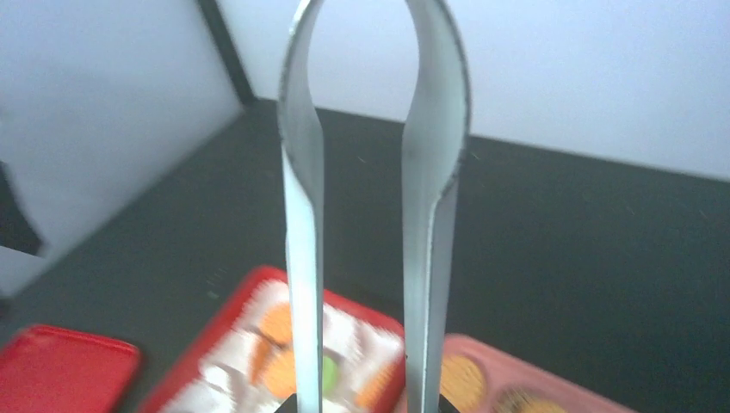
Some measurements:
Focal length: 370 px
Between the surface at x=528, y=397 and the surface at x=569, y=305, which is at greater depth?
the surface at x=569, y=305
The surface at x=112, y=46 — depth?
59.7 cm
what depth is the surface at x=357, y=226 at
49.5 cm
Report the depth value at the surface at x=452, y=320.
38.2 cm
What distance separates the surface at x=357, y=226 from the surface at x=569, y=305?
25.8 cm
